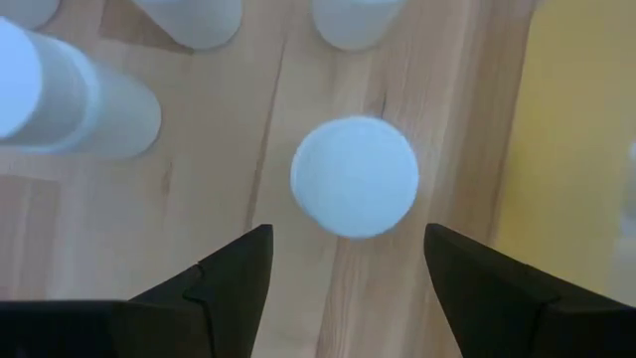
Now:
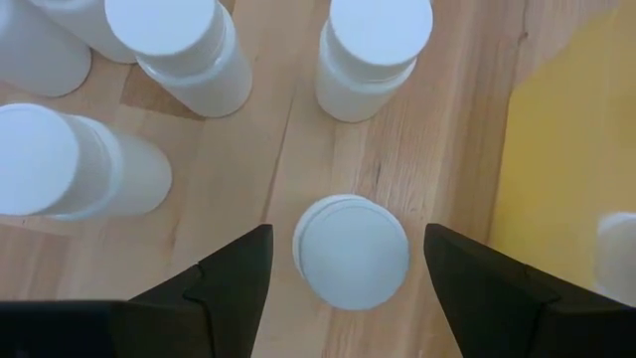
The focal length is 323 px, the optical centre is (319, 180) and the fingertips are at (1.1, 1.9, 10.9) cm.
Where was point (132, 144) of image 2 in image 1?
[116, 79]
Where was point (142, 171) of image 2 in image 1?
[127, 105]
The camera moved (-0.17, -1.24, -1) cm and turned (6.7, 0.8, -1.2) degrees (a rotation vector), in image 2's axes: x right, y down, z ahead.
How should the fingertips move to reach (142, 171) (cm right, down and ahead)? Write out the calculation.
In image 1: (127, 105)
Lens distortion: small
Without the rotation = (127, 105) rotated by (-6.7, -0.8, 1.2) degrees = (126, 140)
Disparity in y = 140 - 171 = -31 px
Pixels from centre = 140 - 180 = -40 px
Depth = (focal length * move down - pixels from centre * move ahead) / disparity = (323 * (-1.24) - (-40) * (-1)) / (-31) = (-400.52 - 40) / (-31) = -440.52 / (-31) = 14.2 cm
Right of the camera = (x - centre x) * depth / focal length = (142 - 319) * 14.2 / 323 = -7.8 cm
Down from the camera = (y - centre y) * depth / focal length = (171 - 180) * 14.2 / 323 = -0.4 cm
Offset = (right, down, depth) - fingertips = (-7.8, -0.4, 14.2) - (1.1, 1.9, 10.9) = (-8.9, -2.3, 3.3) cm
Is that point where the fingertips would close? no
